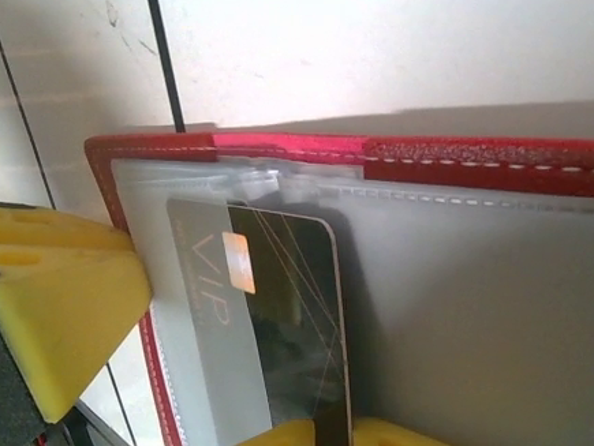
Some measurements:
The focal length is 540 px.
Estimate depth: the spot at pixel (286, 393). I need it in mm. Close to 104 mm.
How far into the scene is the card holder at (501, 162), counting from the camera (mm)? Somewhere near 63 mm.
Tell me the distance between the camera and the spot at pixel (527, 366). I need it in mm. The camera is 69 mm from the spot at pixel (527, 366).
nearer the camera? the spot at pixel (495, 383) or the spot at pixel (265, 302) The spot at pixel (495, 383) is closer.
